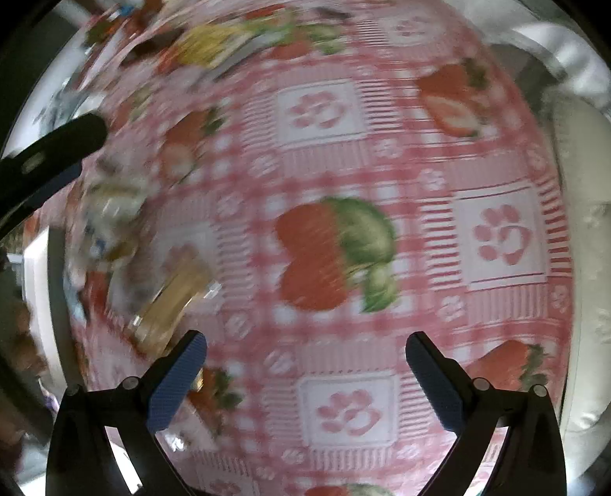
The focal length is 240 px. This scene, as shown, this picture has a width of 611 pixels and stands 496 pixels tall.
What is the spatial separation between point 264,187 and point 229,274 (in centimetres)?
8.5

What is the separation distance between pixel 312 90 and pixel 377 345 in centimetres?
24.6

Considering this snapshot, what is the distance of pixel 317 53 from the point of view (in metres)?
0.210

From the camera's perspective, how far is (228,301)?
0.207m

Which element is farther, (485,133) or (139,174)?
(139,174)

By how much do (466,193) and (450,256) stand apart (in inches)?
2.27

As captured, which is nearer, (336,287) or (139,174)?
(336,287)

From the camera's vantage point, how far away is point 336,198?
19.5 centimetres

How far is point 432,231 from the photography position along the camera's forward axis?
0.174 metres

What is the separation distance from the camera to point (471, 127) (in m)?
0.166

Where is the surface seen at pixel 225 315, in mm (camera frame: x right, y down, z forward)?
(-73, 62, 206)

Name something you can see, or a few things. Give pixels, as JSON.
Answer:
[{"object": "clear-wrapped snack", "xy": [174, 297]}]

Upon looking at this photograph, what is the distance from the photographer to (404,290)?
0.175 metres

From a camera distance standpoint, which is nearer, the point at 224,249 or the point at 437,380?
the point at 437,380

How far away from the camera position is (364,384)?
173 millimetres

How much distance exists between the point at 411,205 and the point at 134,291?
0.997ft

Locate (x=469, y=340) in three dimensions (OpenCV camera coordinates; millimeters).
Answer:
(139, 76, 157)

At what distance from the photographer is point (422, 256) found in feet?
0.572
